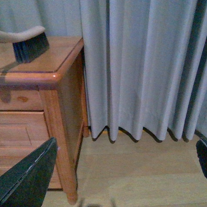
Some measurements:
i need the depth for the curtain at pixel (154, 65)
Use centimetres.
Estimated at 70.8 centimeters.
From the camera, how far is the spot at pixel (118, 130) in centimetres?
It's 99.5 centimeters away.
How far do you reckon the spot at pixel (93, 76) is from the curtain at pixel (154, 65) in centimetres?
About 26.1 centimeters, straight-line.
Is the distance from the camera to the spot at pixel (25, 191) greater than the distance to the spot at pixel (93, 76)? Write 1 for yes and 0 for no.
0
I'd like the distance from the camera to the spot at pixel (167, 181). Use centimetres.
Approximately 70.4 centimeters.
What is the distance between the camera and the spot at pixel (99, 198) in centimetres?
About 65.1 centimeters.
